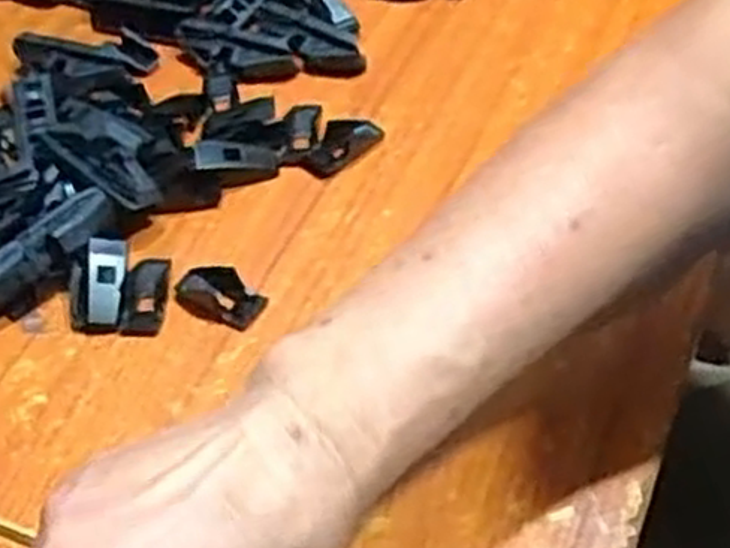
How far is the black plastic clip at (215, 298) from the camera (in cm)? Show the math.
Opposite edges: (187, 271), (249, 327)
Physical span: about 3.6 cm
Span in the image = sqrt((249 - 187)^2 + (327 - 271)^2) = 84 px
Focal length: about 1050 px
Distance from the camera = focal length * physical span / span in the image = 1050 * 3.6 / 84 = 45.0 cm
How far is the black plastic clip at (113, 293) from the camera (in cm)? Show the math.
Opposite edges: (69, 285), (169, 285)
Physical span: about 4.4 cm
Span in the image = 169 - 69 = 100 px
Distance from the camera = focal length * physical span / span in the image = 1050 * 4.4 / 100 = 46.2 cm
